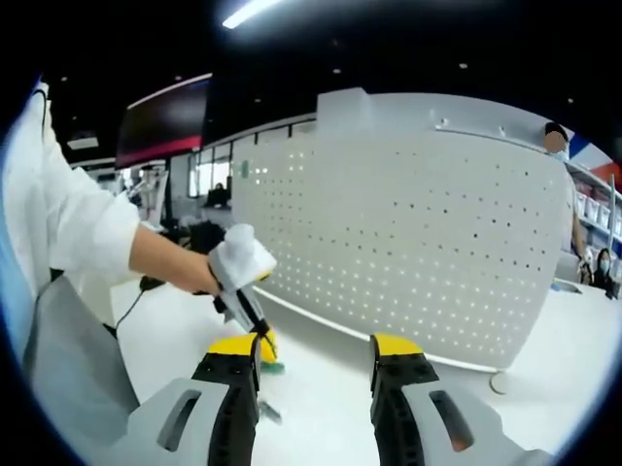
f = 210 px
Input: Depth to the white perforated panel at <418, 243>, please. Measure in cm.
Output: about 28 cm
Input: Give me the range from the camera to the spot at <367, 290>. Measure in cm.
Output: about 34 cm
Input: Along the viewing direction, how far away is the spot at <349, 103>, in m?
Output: about 2.43 m
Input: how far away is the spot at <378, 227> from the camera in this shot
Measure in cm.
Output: about 31 cm
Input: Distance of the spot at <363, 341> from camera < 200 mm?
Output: no
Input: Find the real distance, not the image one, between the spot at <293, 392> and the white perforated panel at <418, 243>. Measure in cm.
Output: about 28 cm
